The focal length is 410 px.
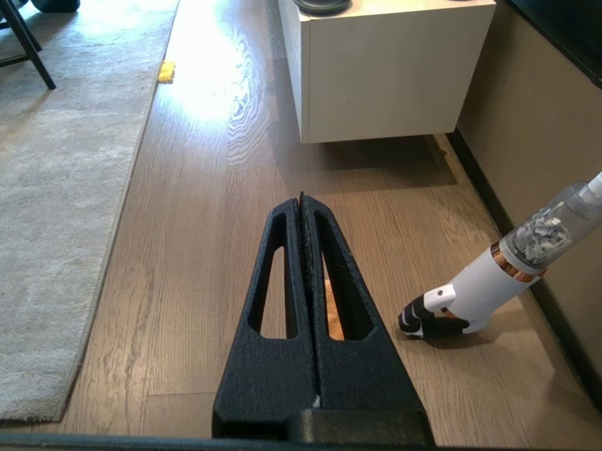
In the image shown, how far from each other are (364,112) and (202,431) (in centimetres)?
75.1

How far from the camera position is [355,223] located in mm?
987

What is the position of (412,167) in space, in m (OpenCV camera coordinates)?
(0.297, -0.159, 1.126)

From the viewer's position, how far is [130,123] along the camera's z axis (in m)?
1.25

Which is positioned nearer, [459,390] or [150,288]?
[459,390]

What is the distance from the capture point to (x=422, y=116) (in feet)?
3.27

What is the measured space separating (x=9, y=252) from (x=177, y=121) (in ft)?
2.01

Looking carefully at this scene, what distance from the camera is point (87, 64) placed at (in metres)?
1.50

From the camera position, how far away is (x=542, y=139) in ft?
2.65

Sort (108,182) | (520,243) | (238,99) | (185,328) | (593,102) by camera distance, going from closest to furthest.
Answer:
(520,243) < (593,102) < (185,328) < (108,182) < (238,99)

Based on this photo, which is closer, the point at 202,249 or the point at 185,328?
the point at 185,328

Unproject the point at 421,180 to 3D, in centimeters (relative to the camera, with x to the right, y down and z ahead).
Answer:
(31.2, -12.1, 109.2)

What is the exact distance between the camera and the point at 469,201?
104.7 centimetres

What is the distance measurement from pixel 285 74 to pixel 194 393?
3.742ft

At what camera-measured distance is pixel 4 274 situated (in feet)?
2.83

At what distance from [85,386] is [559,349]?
0.88 m

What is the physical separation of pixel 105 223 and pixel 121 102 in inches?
22.24

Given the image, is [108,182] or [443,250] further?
[108,182]

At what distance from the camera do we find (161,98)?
4.428 feet

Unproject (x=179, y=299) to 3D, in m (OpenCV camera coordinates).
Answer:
(-0.261, 0.155, 0.839)

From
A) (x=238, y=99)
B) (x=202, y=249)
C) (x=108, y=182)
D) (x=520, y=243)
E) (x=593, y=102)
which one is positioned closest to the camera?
(x=520, y=243)

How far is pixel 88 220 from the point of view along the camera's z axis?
97.1 cm

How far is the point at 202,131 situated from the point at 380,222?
61.5cm
